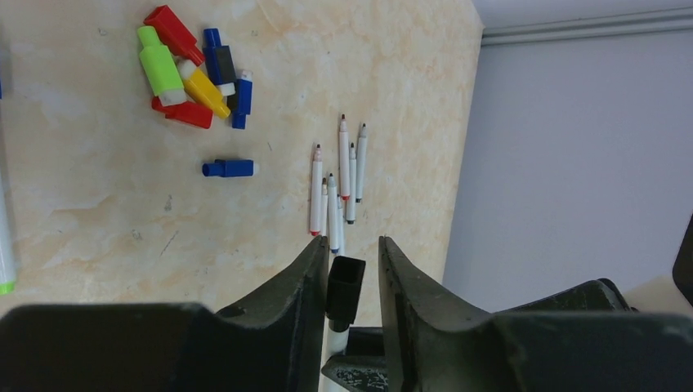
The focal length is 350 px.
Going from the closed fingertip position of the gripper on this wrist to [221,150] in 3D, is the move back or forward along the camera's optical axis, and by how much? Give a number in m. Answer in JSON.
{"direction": "forward", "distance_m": 0.096}

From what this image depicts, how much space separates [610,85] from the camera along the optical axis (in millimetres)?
644

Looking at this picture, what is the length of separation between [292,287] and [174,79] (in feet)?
0.523

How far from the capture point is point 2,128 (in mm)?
152

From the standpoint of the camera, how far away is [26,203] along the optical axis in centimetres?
16.2

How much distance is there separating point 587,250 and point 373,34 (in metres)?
0.559

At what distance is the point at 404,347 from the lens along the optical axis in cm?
7.2

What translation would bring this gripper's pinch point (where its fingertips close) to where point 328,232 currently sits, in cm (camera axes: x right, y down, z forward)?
(-2.5, 1.8, 21.9)

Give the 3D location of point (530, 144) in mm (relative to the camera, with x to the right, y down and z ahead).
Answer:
(360, -104, 709)

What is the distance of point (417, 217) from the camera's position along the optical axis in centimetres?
56.2

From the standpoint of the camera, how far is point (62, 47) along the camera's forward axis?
0.164m

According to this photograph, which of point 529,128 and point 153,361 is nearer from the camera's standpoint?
point 153,361

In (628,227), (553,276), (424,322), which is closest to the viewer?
(424,322)

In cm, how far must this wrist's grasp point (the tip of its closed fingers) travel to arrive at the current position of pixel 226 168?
12.7

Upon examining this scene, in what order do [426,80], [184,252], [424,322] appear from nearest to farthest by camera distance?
1. [424,322]
2. [184,252]
3. [426,80]

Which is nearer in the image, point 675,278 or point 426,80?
point 675,278

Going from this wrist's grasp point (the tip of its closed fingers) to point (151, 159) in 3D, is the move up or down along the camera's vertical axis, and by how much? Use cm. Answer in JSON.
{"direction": "up", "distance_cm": 4.1}

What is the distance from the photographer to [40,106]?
0.161m

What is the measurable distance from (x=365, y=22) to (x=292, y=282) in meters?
0.343

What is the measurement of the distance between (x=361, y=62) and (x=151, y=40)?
8.91 inches

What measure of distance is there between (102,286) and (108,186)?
0.056m

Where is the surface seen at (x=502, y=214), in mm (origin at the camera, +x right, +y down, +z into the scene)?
(311, 38, 727)

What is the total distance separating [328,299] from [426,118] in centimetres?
44.8

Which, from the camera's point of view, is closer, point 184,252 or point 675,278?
point 675,278

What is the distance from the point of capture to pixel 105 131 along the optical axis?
184mm

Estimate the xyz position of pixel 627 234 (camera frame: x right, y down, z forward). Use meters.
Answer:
(0.483, 0.068, 0.614)

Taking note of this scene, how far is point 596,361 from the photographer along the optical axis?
3.1 centimetres
